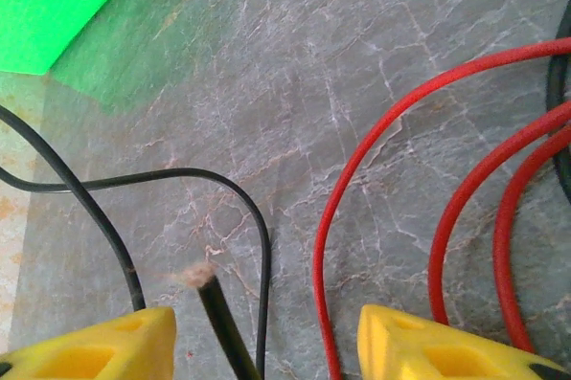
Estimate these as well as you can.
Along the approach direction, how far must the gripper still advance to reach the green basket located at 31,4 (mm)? approximately 296 mm
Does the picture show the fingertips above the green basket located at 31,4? no
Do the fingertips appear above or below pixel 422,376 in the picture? above
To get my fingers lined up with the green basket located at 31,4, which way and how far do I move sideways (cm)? 21.0 cm to the left
